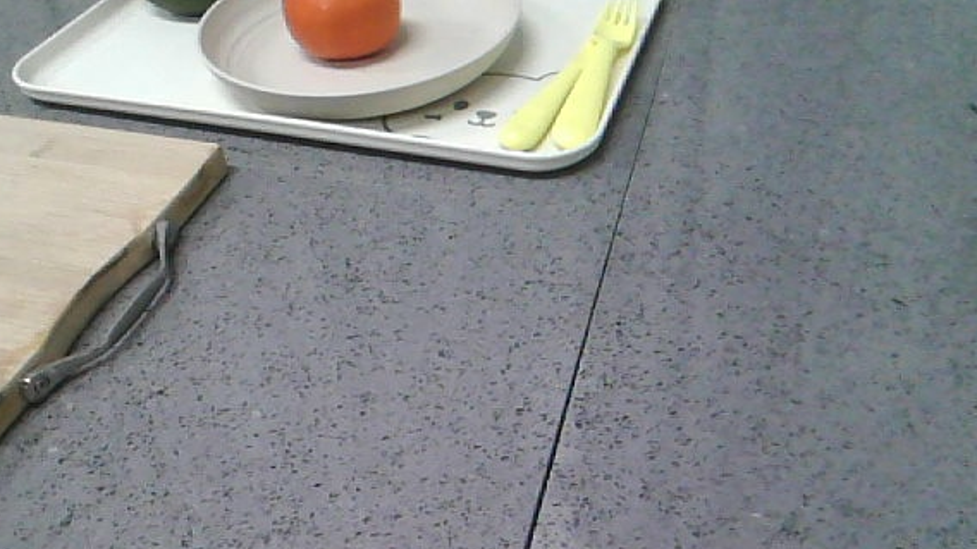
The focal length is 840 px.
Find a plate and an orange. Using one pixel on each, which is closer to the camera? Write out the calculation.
Plate: pixel (449, 40), depth ~ 55.6 cm
Orange: pixel (331, 28), depth ~ 50.4 cm
Depths: 50.4 < 55.6
Answer: orange
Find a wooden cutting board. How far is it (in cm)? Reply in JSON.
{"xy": [21, 217], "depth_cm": 42.5}
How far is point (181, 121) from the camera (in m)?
0.510
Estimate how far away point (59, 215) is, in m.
0.423
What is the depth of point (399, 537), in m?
0.302
